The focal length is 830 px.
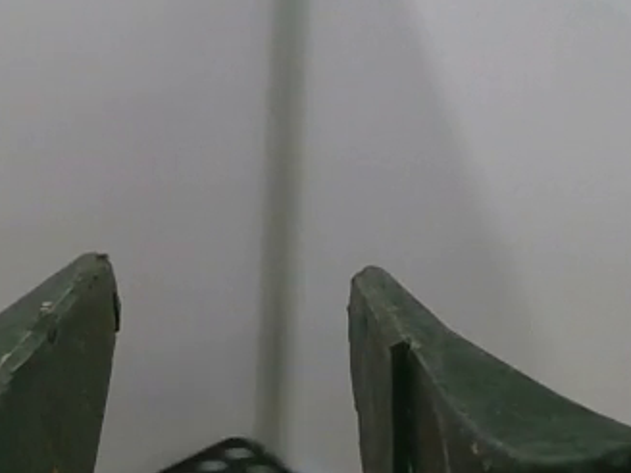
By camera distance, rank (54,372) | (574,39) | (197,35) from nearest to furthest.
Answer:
(54,372) → (574,39) → (197,35)

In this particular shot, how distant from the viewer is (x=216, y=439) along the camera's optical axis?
1124mm

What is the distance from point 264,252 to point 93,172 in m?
0.283

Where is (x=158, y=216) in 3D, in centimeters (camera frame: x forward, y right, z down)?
(96.6, -18.6, -2.5)

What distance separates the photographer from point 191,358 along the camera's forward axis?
41.56 inches

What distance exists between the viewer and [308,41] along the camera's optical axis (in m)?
0.999

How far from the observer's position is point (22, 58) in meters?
0.798

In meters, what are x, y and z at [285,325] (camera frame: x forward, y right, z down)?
(1.120, -0.042, 0.118)

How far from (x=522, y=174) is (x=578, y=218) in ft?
0.229

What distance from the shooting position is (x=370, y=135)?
0.953 metres

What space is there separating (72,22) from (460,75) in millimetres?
405

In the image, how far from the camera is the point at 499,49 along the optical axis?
81.4cm

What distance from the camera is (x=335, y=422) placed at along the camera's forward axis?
1080mm

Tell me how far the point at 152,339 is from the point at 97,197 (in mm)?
204

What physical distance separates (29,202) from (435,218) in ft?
1.420

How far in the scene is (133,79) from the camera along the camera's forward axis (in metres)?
0.892

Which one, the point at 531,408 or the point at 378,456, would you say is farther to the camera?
the point at 378,456

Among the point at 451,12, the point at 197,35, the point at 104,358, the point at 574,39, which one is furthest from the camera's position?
the point at 197,35

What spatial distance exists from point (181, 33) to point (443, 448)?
90.0 centimetres

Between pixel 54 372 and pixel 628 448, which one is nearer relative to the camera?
pixel 628 448

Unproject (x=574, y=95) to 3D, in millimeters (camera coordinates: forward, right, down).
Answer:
(766, 236, -131)

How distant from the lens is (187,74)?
93.8 centimetres

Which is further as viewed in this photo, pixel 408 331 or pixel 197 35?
pixel 197 35
